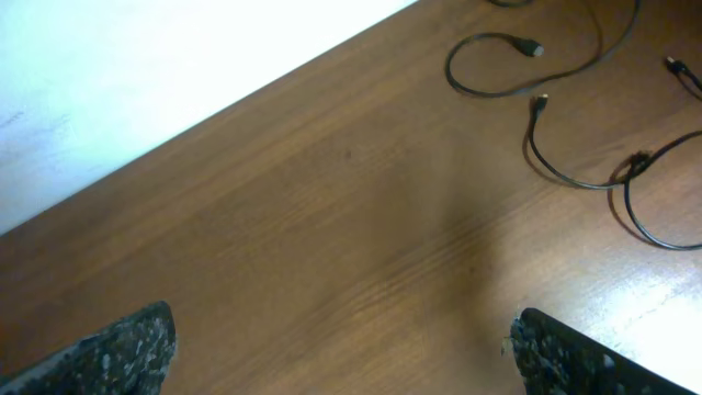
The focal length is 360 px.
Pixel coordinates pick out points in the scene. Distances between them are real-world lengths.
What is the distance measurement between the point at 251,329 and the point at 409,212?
285mm

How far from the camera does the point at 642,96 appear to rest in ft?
1.841

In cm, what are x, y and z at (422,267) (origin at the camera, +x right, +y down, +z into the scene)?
(10.2, 9.8, 51.0)

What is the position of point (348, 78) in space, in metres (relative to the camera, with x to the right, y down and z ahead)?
(-0.006, -0.211, 0.626)

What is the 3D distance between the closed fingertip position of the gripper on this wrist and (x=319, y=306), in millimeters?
431

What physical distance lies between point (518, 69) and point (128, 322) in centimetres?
66.4

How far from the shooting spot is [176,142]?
618 mm

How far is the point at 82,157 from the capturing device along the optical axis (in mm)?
556

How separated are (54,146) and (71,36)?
0.187m

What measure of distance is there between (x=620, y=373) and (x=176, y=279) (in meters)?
0.580

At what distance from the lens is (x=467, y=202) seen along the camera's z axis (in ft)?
1.750

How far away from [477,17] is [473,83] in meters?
0.145

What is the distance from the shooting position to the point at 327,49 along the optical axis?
0.648 metres

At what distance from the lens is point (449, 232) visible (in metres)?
0.522

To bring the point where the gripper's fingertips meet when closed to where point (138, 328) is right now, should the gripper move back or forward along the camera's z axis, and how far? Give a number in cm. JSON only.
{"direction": "back", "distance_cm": 1.8}

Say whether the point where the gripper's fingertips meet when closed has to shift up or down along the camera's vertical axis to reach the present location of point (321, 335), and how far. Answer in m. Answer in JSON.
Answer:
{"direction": "down", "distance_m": 0.156}

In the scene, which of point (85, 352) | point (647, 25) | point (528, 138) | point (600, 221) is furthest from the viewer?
point (647, 25)

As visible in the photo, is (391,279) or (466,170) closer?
(391,279)

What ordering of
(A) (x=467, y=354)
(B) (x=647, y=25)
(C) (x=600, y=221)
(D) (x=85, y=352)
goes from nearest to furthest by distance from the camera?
(D) (x=85, y=352) → (A) (x=467, y=354) → (C) (x=600, y=221) → (B) (x=647, y=25)

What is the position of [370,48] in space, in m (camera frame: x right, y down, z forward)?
(0.033, -0.270, 0.642)

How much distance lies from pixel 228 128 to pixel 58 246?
33.5 cm

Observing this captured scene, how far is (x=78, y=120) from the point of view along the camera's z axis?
1.640ft

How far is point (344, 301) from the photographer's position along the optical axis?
0.506 metres

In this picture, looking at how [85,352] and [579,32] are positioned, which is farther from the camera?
[579,32]

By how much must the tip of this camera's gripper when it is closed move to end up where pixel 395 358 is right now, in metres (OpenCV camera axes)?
(0.059, 0.180, 0.380)

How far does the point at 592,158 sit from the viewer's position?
0.536m

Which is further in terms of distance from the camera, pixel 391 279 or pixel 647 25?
pixel 647 25
